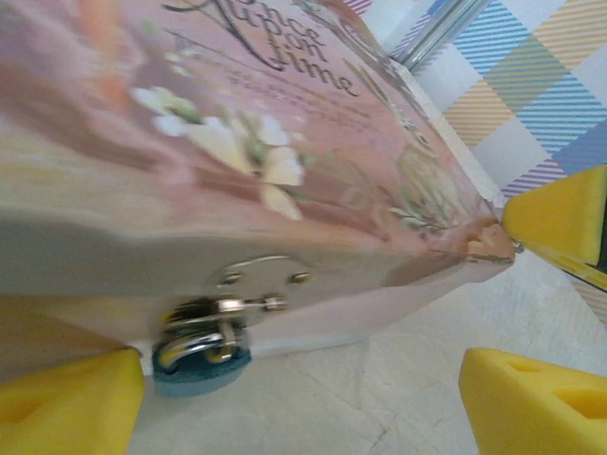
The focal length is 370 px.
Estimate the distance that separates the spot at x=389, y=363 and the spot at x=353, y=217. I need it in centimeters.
Roughly 13.6 cm in a straight line.

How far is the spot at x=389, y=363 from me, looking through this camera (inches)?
It's about 7.6 in away.

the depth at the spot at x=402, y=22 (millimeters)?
Around 619 mm.

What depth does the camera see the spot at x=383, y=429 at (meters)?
It's roughly 0.166 m from the lens.

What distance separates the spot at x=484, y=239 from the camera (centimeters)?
I'd estimate 12.9 cm.

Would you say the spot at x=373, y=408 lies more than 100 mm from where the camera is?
yep

